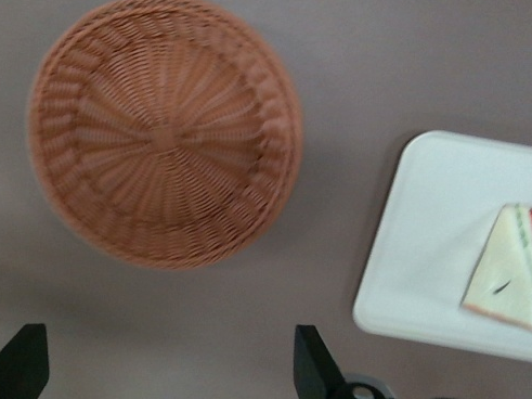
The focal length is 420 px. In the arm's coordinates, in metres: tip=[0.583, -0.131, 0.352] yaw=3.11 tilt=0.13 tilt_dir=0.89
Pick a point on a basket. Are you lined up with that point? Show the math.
Basket: at (165, 131)
Going straight down, the gripper lands at: (215, 163)
Error right in the picture ~ -0.058 m
Error up in the picture ~ 0.037 m
Picture right, in the arm's axes = (cos(yaw), sin(yaw)) = (cos(3.11), sin(3.11)) = (-1.000, 0.032)
Picture up, in the arm's axes = (-sin(yaw), cos(yaw)) = (-0.032, -1.000)
Move = error right * picture right + error up * picture up = -0.058 * (-1.000, 0.032) + 0.037 * (-0.032, -1.000) = (0.057, -0.039) m
New position = tip + move = (0.583, -0.131) + (0.057, -0.039) = (0.640, -0.170) m
Distance to move = sqrt(0.057**2 + (-0.039)**2) = 0.069 m
Lined up (within 0.02 m)? 0.069 >= 0.02, so no
